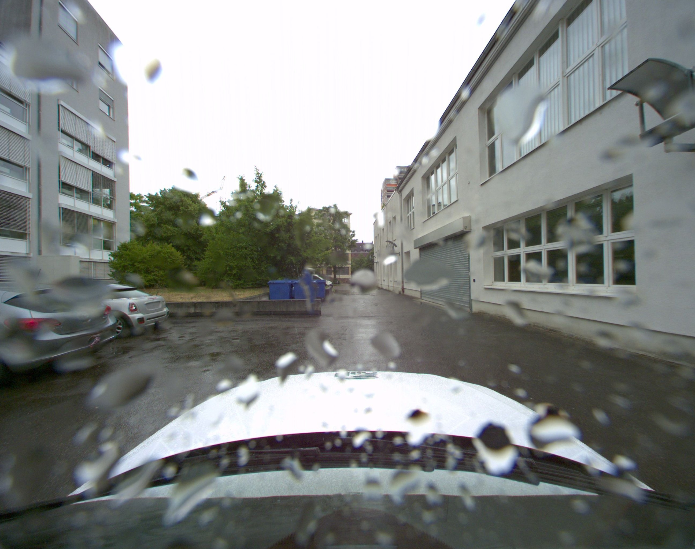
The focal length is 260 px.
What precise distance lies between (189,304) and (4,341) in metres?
5.52

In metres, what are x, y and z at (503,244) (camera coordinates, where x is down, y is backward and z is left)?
(-0.92, -8.66, -5.04)

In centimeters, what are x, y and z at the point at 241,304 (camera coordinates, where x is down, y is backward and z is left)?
(111, -924, 394)

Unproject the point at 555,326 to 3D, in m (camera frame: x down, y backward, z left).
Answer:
(1.28, -6.29, -4.91)

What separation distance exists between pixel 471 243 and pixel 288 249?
13.6m

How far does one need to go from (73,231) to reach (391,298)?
20.6 m

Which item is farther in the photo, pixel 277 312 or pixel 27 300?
pixel 277 312

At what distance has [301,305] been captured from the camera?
934cm

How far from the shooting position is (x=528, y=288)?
23.1 ft

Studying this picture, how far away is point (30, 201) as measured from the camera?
13.8 meters

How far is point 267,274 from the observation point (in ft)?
58.4

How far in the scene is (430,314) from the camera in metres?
9.64

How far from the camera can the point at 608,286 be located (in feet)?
17.5

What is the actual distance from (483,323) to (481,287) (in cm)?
236

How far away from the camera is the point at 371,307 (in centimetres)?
1295

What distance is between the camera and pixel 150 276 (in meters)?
16.6

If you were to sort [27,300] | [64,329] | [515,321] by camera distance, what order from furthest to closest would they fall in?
[515,321] → [64,329] → [27,300]

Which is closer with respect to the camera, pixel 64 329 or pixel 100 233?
pixel 64 329

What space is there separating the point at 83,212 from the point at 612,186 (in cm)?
2570

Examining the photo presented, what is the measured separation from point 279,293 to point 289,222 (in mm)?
6222

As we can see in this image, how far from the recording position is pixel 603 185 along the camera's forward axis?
17.0 feet

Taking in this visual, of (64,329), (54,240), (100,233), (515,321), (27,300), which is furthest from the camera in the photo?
(100,233)

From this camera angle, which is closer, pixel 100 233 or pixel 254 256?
pixel 254 256
